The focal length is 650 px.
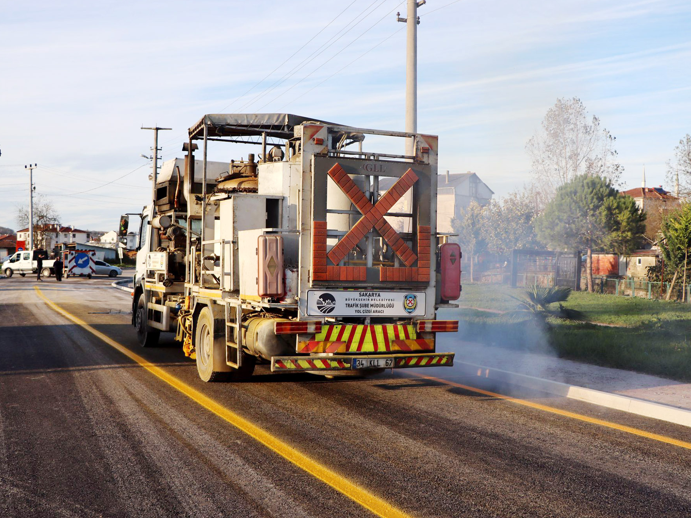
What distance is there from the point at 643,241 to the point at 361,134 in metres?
52.5

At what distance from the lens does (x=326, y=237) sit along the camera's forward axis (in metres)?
7.65

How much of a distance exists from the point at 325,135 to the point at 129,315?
1440cm

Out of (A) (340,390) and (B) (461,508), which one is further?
(A) (340,390)

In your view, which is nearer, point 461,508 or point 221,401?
point 461,508

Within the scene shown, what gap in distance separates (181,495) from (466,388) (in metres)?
5.25

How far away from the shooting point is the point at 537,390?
8.96 metres

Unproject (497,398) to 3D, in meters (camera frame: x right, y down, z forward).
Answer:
(1.95, 1.79, 8.35)

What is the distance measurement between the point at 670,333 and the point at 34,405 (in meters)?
12.6

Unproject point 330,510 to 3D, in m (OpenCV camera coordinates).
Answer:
(-0.10, 1.71, 4.41)

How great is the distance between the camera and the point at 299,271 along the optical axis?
24.9 feet

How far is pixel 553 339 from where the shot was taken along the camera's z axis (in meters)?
12.5

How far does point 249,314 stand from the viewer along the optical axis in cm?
838

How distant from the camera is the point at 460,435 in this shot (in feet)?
21.0

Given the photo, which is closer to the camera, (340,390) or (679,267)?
(340,390)

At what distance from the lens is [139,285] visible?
1380cm

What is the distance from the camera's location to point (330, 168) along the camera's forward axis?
7.75 meters

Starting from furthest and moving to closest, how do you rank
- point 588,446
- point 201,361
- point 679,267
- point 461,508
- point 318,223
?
1. point 679,267
2. point 201,361
3. point 318,223
4. point 588,446
5. point 461,508

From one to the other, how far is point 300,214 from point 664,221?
2756 cm

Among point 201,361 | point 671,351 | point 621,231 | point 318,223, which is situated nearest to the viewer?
point 318,223

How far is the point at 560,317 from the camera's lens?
14633 mm

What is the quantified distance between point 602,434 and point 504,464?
170 centimetres

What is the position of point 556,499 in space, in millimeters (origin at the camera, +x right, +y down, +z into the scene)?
(1528, 1740, 4713)
